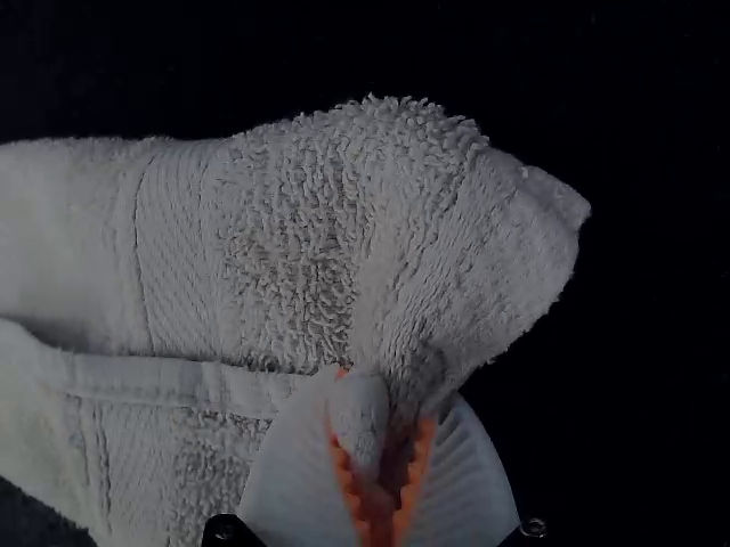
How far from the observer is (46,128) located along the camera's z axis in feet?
0.62

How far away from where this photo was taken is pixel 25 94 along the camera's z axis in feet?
0.65

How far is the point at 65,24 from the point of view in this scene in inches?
7.25

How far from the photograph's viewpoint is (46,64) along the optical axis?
0.19 m

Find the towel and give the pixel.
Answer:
[295, 251]

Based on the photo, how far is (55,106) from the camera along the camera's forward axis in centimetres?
18.7
